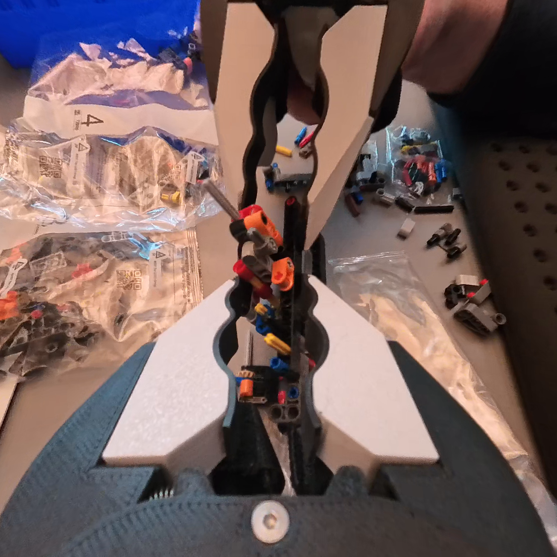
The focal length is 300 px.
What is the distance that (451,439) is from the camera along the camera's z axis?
0.206 feet

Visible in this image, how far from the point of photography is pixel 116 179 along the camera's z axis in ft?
0.862

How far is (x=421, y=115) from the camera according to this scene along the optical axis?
0.327 m

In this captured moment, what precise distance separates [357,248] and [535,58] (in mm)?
176

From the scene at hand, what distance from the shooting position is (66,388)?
0.188m

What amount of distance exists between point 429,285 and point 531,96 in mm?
168

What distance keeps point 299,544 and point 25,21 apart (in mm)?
499

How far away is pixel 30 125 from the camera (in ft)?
0.900

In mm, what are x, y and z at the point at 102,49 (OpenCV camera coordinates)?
(-180, -228, 333)

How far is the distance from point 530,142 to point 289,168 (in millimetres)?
203

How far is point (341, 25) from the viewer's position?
0.142 meters

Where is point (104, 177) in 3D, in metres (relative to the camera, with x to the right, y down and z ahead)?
(-0.147, -0.081, 0.262)

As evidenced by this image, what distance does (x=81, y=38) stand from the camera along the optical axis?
13.35 inches

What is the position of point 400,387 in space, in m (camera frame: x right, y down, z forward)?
(0.031, 0.029, 0.076)

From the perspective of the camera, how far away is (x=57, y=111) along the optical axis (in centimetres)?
29.3

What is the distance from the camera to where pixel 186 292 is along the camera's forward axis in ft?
0.734

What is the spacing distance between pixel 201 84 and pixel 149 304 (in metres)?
0.250
